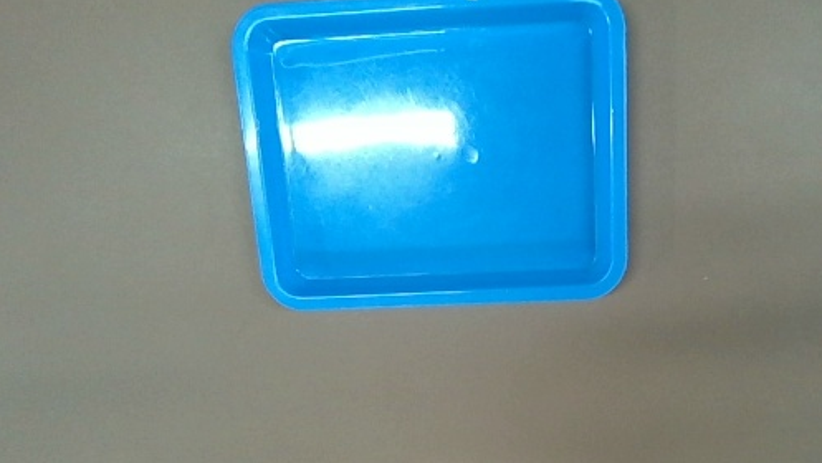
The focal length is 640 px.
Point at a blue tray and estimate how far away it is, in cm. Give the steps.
Location: (255, 162)
Edges: (246, 156), (626, 140)
Span in pixels = √((626 - 246)² + (156 - 140)²) = 380 px
True span ≈ 33.4 cm
Depth = focal length · true span / span in pixels = 640 · 33.4 / 380 = 56.3 cm
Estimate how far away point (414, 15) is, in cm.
53.3
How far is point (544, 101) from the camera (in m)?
0.567
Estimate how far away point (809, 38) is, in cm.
54.8
